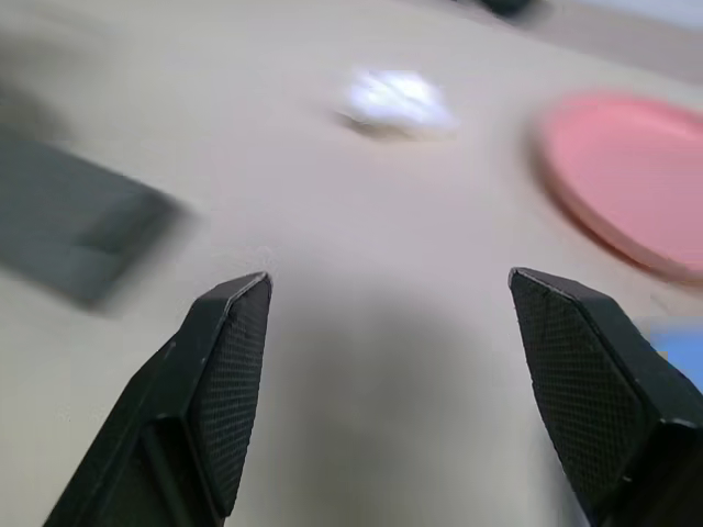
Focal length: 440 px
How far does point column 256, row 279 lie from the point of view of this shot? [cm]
Point column 256, row 279 has a depth from the camera of 9.6 cm.
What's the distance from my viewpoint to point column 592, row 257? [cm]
The distance between the lens and point column 592, row 257 is 26.5 cm.
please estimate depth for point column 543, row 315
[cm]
Point column 543, row 315 has a depth from the camera of 8.7 cm.
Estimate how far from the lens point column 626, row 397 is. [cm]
Point column 626, row 397 appears at a camera distance of 6.1 cm.
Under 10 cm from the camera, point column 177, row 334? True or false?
true
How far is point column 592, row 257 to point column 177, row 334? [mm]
distance from point column 592, row 257 to point column 177, row 334 is roughly 263 mm
